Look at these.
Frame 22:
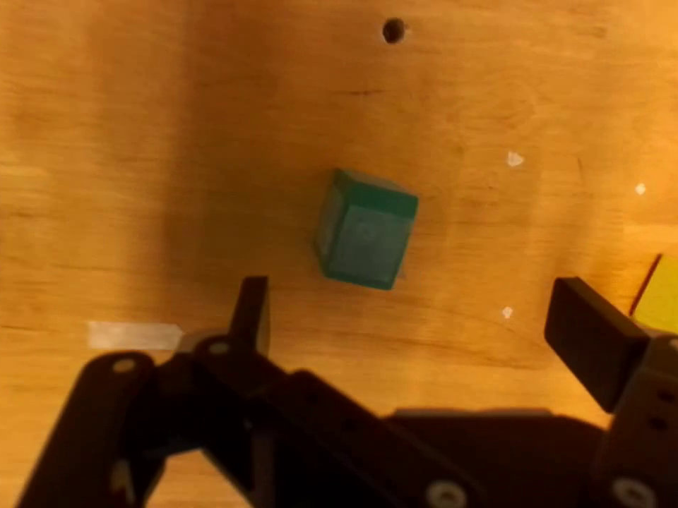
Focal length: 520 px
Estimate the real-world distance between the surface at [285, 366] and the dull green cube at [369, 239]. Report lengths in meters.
About 0.083 m.
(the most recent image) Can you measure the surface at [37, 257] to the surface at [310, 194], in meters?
About 0.118 m.
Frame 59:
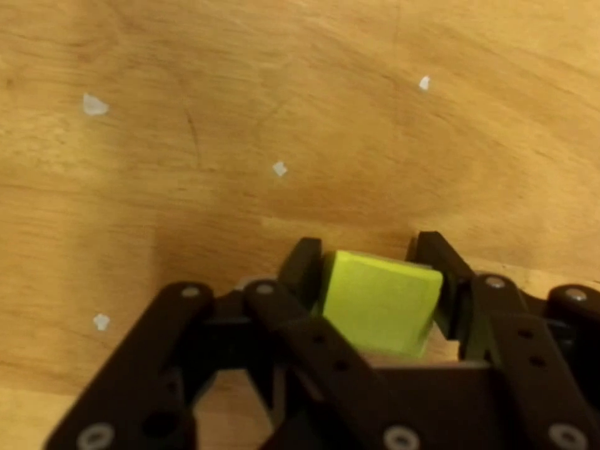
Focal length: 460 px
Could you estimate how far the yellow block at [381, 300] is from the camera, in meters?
About 0.146 m.
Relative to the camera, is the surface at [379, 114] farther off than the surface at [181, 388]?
Yes.
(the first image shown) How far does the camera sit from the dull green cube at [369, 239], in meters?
About 0.192 m.
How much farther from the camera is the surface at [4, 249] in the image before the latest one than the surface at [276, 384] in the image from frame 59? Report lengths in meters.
0.106 m.
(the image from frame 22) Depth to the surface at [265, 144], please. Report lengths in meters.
About 0.213 m.
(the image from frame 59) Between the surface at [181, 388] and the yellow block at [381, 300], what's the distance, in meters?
About 0.074 m.
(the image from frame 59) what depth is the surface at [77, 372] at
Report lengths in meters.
About 0.160 m.
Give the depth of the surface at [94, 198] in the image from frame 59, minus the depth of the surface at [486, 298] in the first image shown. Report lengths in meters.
-0.089 m.
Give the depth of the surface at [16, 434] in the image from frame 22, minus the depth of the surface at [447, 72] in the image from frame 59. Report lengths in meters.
0.067 m.
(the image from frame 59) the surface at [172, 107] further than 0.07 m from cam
Yes.
